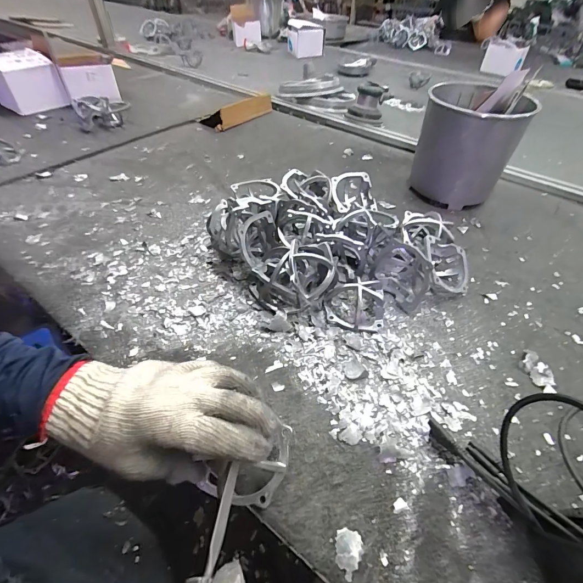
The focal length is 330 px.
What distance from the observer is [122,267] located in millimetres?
501

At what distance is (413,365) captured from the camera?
0.396 meters

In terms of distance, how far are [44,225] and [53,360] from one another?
0.381m

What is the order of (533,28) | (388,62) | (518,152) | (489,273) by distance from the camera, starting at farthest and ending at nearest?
(533,28) > (388,62) > (518,152) > (489,273)

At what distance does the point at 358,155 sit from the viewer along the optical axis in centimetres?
83.1

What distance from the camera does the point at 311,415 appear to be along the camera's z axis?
35.1 centimetres

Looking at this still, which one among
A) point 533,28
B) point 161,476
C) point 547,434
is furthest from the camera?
point 533,28

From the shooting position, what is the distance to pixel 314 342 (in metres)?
0.415

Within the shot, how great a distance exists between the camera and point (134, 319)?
433mm

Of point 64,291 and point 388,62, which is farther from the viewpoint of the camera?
point 388,62

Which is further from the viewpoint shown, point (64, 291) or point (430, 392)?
point (64, 291)

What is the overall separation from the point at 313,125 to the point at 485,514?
95.3 centimetres

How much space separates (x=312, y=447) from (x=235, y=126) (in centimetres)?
87.3

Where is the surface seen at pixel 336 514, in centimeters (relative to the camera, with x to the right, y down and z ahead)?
(4.0, 19.4, 28.7)

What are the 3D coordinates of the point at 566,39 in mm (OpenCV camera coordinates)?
(1604, -1465, 1896)

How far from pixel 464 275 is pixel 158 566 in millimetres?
534

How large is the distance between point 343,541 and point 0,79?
127.2cm

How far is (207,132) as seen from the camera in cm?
90.5

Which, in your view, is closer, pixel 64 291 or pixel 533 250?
pixel 64 291

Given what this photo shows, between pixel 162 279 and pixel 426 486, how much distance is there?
1.364ft

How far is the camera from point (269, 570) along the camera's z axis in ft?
1.581

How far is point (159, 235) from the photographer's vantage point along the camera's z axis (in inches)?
22.01

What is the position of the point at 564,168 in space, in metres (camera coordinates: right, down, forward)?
(0.703, -0.317, 0.839)
